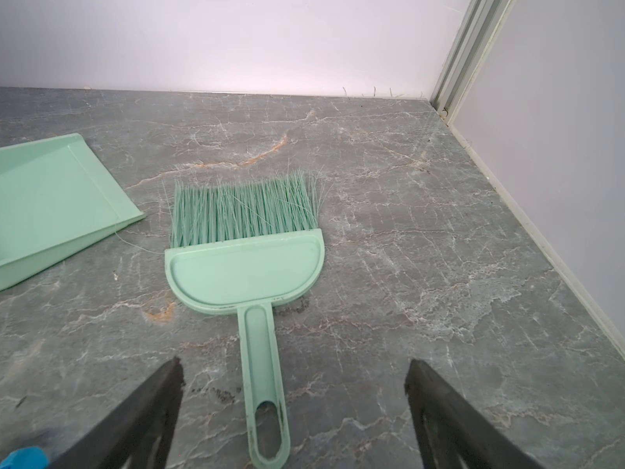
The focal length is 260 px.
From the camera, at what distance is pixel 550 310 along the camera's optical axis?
21.0cm

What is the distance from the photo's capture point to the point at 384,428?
15.1 centimetres

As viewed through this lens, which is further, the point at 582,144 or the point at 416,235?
the point at 582,144

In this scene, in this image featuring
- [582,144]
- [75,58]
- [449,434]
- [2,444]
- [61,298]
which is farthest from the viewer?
[75,58]

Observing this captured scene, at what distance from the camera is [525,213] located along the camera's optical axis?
32.1 centimetres

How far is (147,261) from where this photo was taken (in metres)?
0.194

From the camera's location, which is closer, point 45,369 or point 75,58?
point 45,369

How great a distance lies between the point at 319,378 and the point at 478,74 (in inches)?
17.18

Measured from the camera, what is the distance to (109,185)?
23.3 centimetres

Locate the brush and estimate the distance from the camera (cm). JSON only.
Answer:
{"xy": [245, 264], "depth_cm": 19.6}

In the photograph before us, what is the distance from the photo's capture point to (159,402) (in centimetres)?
7.7

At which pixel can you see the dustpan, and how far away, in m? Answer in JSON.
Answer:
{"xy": [16, 211], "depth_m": 0.204}

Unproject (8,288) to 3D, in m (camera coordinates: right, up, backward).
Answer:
(-0.212, -0.035, -0.169)

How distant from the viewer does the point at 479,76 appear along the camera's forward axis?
15.13 inches

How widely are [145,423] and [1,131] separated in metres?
0.389

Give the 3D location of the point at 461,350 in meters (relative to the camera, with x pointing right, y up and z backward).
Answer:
(0.097, -0.071, -0.183)

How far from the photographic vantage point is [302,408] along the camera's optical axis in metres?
0.151

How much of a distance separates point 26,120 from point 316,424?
425 millimetres

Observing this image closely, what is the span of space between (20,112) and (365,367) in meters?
0.456
